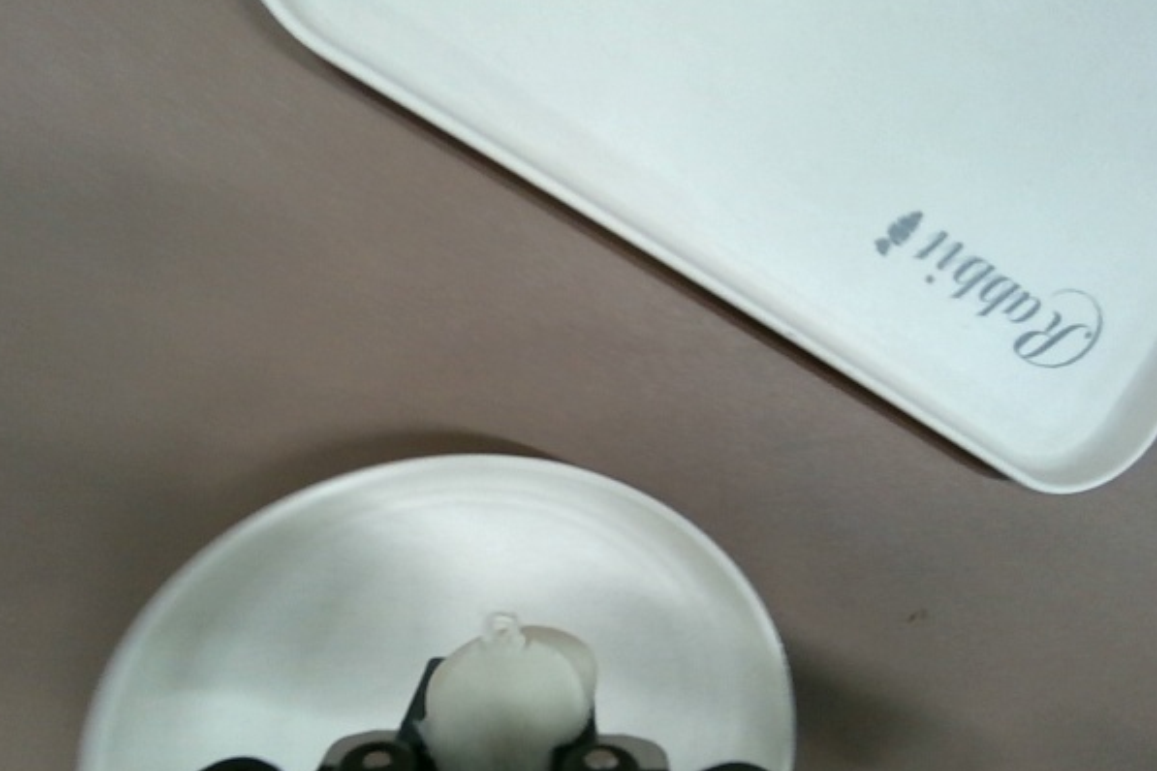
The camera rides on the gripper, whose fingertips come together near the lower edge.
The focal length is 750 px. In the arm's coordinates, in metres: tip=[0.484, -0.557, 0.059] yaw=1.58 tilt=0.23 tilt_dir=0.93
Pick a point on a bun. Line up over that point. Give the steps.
Bun: pixel (506, 731)
Where the gripper would land: (483, 622)
Gap right in the image ≈ -0.004 m
Gap up in the image ≈ 0.026 m (measured in the arm's xy plane; from this camera angle, the point appears below the landing spot)
Image right, in the arm's axes = (cos(yaw), sin(yaw)) = (cos(1.58), sin(1.58)) = (-0.009, 1.000)
Image up, in the arm's axes = (-sin(yaw), cos(yaw)) = (-1.000, -0.009)
Move = gap right × image right + gap up × image up = -0.004 × (-0.009, 1.000) + 0.026 × (-1.000, -0.009) = (-0.026, -0.004) m
Goal = tip + move = (0.484, -0.557) + (-0.026, -0.004) = (0.458, -0.561) m
Length of the move = √((-0.026)² + (-0.004)²) = 0.026 m
Lined up already (within 0.02 m)? 0.026 ≥ 0.02, so no
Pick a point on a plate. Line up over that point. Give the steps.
Plate: pixel (276, 616)
Where the gripper would land: (483, 622)
Gap right in the image ≈ -0.057 m
Gap up in the image ≈ 0.008 m
Image right, in the arm's axes = (cos(yaw), sin(yaw)) = (cos(1.58), sin(1.58)) = (-0.009, 1.000)
Image up, in the arm's axes = (-sin(yaw), cos(yaw)) = (-1.000, -0.009)
Move = gap right × image right + gap up × image up = -0.057 × (-0.009, 1.000) + 0.008 × (-1.000, -0.009) = (-0.007, -0.057) m
Goal = tip + move = (0.484, -0.557) + (-0.007, -0.057) = (0.477, -0.614) m
Length of the move = √((-0.007)² + (-0.057)²) = 0.057 m
Lined up already (within 0.02 m)? 0.057 ≥ 0.02, so no
